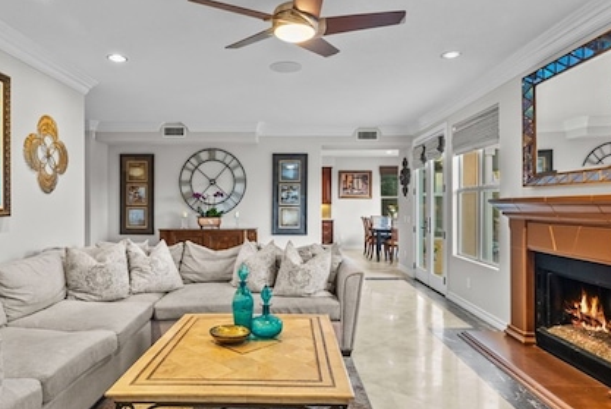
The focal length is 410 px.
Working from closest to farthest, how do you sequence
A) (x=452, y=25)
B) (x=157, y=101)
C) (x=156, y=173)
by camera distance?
(x=452, y=25), (x=157, y=101), (x=156, y=173)

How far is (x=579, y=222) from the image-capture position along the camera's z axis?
2.86m

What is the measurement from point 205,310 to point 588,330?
2.89 m

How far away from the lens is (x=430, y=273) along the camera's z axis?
619 cm

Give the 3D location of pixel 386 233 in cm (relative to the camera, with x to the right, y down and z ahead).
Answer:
(173, 64, 909)

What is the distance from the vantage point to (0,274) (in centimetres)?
259

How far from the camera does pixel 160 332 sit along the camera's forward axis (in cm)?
319

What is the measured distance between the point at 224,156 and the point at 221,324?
4.66 m

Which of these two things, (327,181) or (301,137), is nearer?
(301,137)

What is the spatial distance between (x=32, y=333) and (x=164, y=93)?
10.4 feet

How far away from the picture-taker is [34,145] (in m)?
3.33

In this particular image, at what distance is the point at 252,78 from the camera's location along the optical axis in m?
4.15

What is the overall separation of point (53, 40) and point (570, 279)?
14.6ft

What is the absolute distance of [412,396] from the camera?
2698mm

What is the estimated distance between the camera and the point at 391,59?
3650 millimetres

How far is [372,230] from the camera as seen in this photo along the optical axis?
30.7 ft

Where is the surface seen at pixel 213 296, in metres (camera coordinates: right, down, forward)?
(-0.79, 0.78, 3.37)

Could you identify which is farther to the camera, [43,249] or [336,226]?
[336,226]

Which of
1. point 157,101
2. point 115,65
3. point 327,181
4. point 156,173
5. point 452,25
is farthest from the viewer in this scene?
point 327,181

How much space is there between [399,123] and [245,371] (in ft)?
18.2

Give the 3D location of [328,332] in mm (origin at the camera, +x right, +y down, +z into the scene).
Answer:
(129, 763, 2456)

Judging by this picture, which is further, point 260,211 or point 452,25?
point 260,211

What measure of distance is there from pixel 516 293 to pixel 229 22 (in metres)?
3.23
